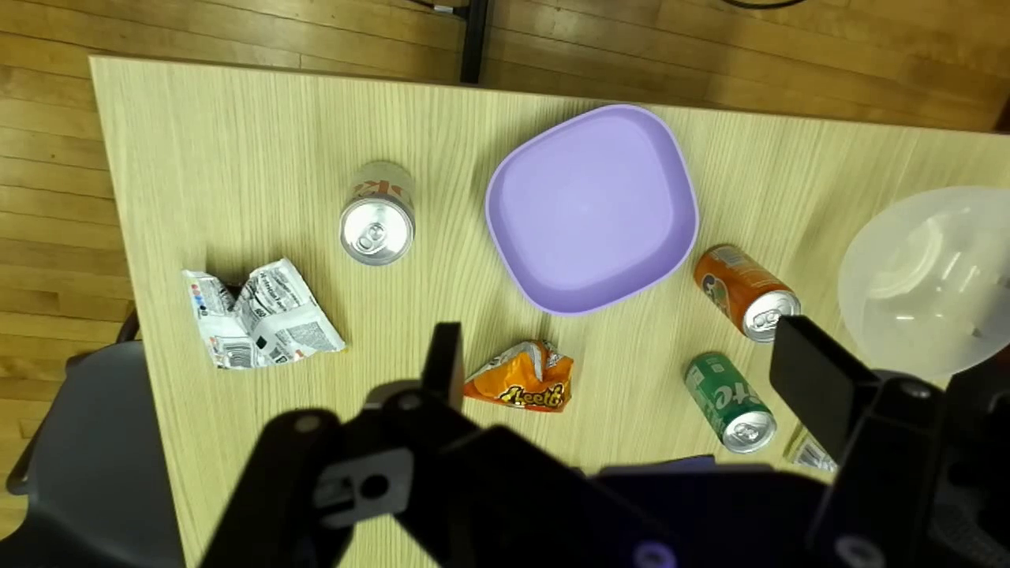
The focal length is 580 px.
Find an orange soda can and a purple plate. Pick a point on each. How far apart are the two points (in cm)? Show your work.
Orange soda can: at (738, 285), depth: about 51.6 cm
Purple plate: at (592, 208), depth: about 54.6 cm
Offset across the image: about 14.5 cm
Depth offset = 54.6 - 51.6 = 3.0 cm
Distance = sqrt(offset across the image^2 + depth offset^2) = sqrt(14.5^2 + 3.0^2) = 14.8 cm
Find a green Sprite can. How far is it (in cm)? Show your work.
Location: (728, 401)
Edges: (696, 356), (760, 447)
Size in pixels = sqrt((760 - 696)^2 + (447 - 356)^2) = 111 px
True size: about 11.2 cm
Depth = focal length * true size / size in pixels = 580 * 11.2 / 111 = 58.5 cm
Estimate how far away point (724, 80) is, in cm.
130.0
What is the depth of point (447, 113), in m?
0.494
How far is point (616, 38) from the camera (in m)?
1.236
